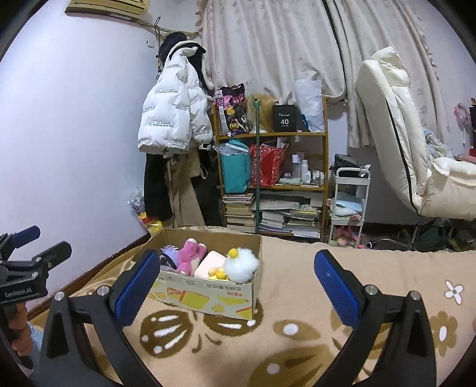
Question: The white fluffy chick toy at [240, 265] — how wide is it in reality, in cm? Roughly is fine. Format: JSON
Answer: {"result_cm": 5}

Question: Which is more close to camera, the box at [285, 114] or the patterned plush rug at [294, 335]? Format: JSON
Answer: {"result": "patterned plush rug"}

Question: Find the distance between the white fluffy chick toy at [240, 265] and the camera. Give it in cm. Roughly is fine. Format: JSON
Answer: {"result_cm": 28}

